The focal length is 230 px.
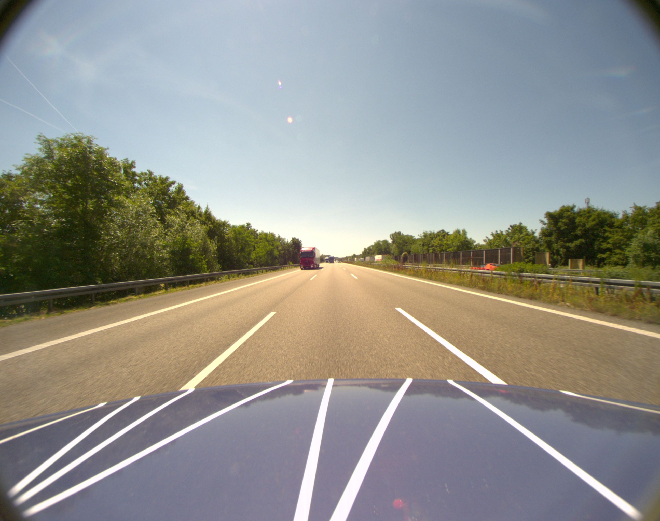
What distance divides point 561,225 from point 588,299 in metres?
35.1

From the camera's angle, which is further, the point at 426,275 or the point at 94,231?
the point at 426,275

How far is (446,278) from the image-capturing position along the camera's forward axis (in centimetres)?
1537

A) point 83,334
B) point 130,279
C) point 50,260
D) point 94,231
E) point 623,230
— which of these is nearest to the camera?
point 83,334

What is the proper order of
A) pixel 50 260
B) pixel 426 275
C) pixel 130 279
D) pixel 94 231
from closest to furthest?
1. pixel 50 260
2. pixel 94 231
3. pixel 130 279
4. pixel 426 275

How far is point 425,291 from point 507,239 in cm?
4230

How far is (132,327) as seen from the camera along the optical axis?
6241 millimetres

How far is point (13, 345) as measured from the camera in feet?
16.5

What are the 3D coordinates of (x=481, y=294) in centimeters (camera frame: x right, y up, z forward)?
(641, -135, 988)

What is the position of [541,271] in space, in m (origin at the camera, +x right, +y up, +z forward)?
(8.80, -0.35, 9.72)

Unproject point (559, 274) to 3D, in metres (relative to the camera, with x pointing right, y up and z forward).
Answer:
(8.07, -0.42, 8.21)

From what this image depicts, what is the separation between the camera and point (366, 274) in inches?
936

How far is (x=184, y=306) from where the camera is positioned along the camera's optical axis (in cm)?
896

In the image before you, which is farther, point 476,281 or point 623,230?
point 623,230

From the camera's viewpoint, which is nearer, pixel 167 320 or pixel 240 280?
pixel 167 320

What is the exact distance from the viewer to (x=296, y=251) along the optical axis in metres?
73.3

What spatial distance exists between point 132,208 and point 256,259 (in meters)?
28.6

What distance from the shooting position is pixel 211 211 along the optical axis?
2692 cm

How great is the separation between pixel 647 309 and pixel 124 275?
71.1 ft

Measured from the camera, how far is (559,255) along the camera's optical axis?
32.1 meters

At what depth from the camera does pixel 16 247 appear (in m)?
8.90

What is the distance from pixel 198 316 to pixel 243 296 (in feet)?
12.7

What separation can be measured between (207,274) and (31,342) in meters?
15.0
